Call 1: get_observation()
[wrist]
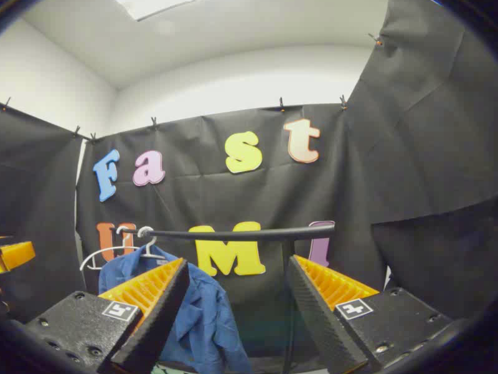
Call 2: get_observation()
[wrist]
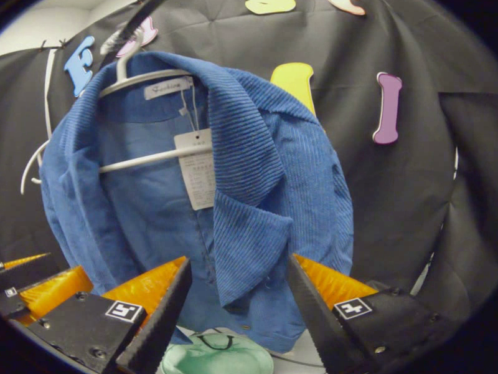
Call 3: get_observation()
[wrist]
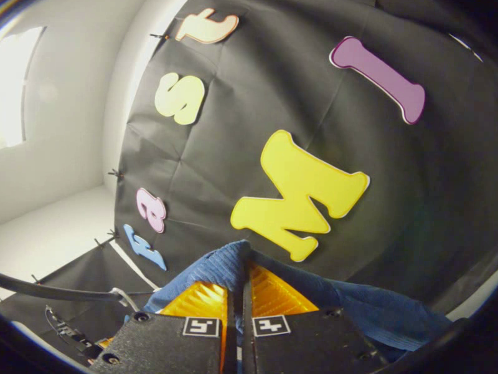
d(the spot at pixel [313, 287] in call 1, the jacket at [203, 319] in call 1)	0.472 m
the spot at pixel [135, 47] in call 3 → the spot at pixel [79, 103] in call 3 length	0.865 m
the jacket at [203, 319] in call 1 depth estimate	0.404 m
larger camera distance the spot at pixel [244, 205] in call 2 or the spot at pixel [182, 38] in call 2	The spot at pixel [182, 38] in call 2
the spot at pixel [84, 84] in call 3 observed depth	1.207 m
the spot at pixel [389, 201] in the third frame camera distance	0.399 m
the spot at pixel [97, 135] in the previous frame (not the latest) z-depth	0.153 m
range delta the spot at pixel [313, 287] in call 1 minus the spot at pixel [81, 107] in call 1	-1.178 m
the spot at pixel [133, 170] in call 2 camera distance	0.189 m
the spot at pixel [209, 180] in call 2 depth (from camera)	0.193 m
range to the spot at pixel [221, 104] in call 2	0.127 m
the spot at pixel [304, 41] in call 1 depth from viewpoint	1.695 m
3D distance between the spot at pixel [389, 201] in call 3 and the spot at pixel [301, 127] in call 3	0.300 m
